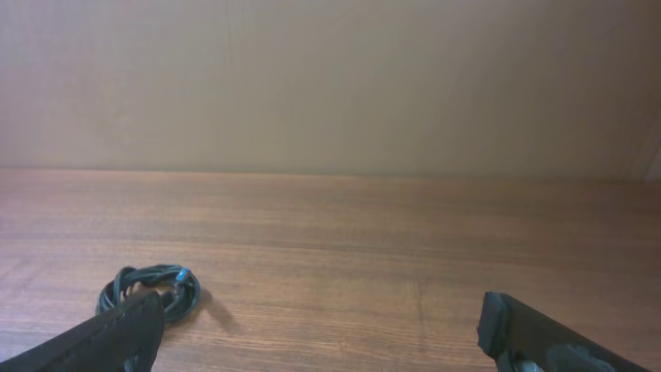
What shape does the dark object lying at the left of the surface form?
A curved loop
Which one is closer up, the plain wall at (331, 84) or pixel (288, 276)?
pixel (288, 276)
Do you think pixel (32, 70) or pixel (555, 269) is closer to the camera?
pixel (555, 269)
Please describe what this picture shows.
The picture shows a dark, coiled cable-like object with a small blue part lying on a brown wooden surface before a plain pale backdrop, with two dark gripper fingers at the lower edge.
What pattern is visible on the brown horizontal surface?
Wood grain
